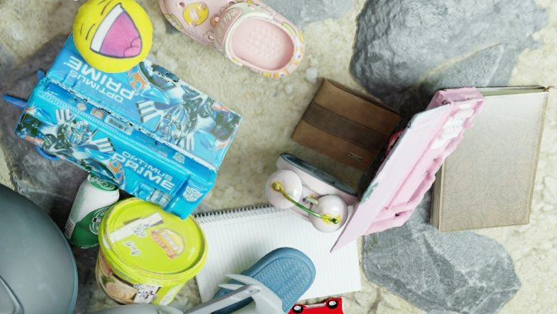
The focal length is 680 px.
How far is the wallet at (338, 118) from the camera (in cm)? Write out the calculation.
Opposite edges: (307, 106), (385, 145)
Actual size ≈ 11.8 cm
Apparent size = √((385 - 307)² + (145 - 106)²) = 87 px
Distance = focal length × actual size / apparent size = 680 × 11.8 / 87 = 92.2 cm
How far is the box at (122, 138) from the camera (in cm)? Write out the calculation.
Opposite edges: (3, 96), (211, 188)
Actual size ≈ 28.7 cm
Apparent size = √((211 - 3)² + (188 - 96)²) = 227 px
Distance = focal length × actual size / apparent size = 680 × 28.7 / 227 = 86.0 cm
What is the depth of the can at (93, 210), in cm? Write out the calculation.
Opposite edges: (104, 180), (74, 246)
Actual size ≈ 10.0 cm
Apparent size = √((104 - 74)² + (246 - 180)²) = 72 px
Distance = focal length × actual size / apparent size = 680 × 10.0 / 72 = 94.4 cm
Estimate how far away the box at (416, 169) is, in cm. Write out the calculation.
Opposite edges: (441, 90), (333, 252)
Actual size ≈ 24.9 cm
Apparent size = √((441 - 333)² + (252 - 90)²) = 195 px
Distance = focal length × actual size / apparent size = 680 × 24.9 / 195 = 86.8 cm
